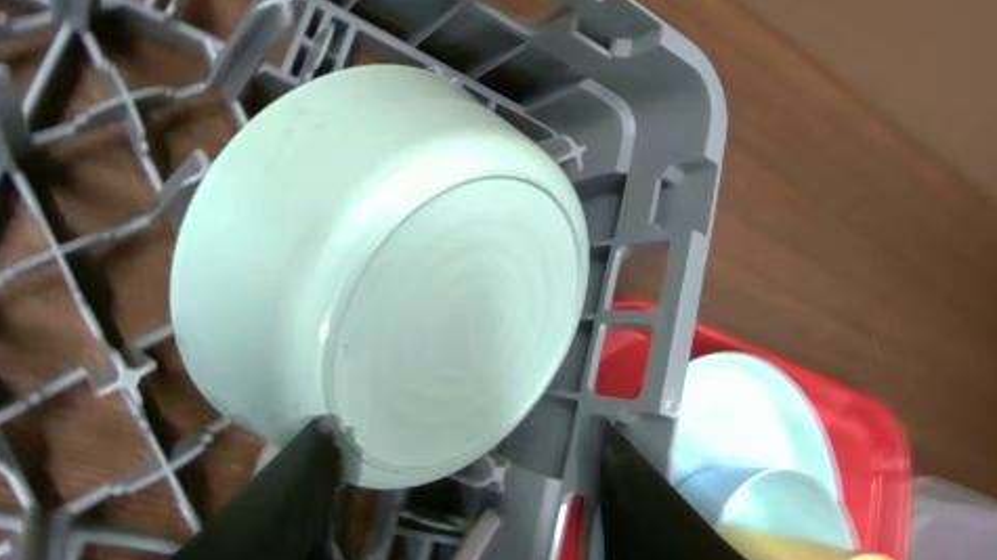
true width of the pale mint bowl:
10.7 cm
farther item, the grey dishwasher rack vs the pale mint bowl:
the grey dishwasher rack
